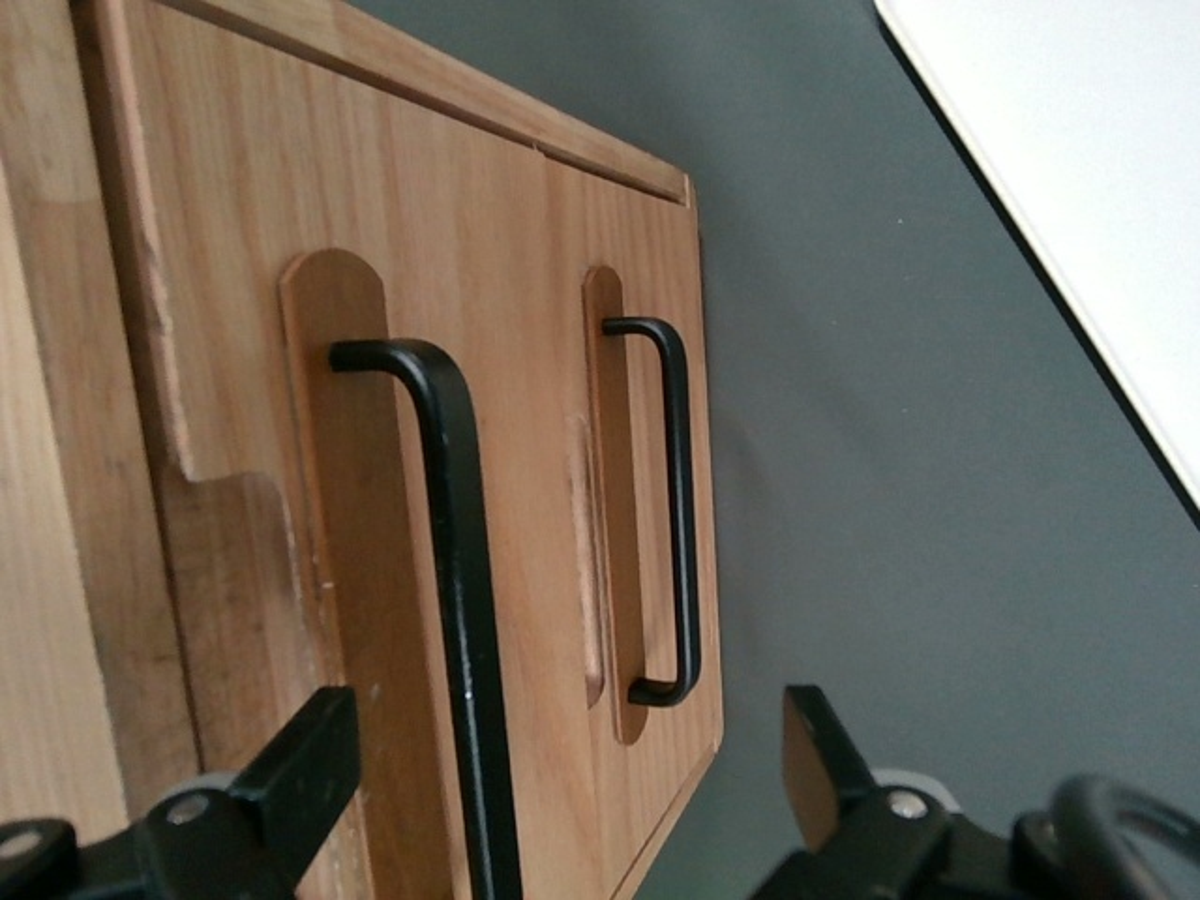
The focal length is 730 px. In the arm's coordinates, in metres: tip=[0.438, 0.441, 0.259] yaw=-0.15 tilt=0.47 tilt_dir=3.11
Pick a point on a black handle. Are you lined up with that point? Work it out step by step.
Black handle: at (647, 692)
Going straight down, the gripper lands at: (820, 458)
Gap right in the picture ~ -0.045 m
Gap up in the picture ~ -0.083 m
Picture right, in the arm's axes = (cos(yaw), sin(yaw)) = (cos(-0.15), sin(-0.15)) = (0.989, -0.149)
Picture up, in the arm's axes = (-sin(yaw), cos(yaw)) = (0.149, 0.989)
Move = gap right * picture right + gap up * picture up = -0.045 * (0.989, -0.149) + (-0.083) * (0.149, 0.989) = (-0.057, -0.075) m
New position = tip + move = (0.438, 0.441) + (-0.057, -0.075) = (0.381, 0.366) m
Distance to move = sqrt((-0.057)**2 + (-0.075)**2) = 0.094 m
Lined up (within 0.02 m)? 0.094 >= 0.02, so no
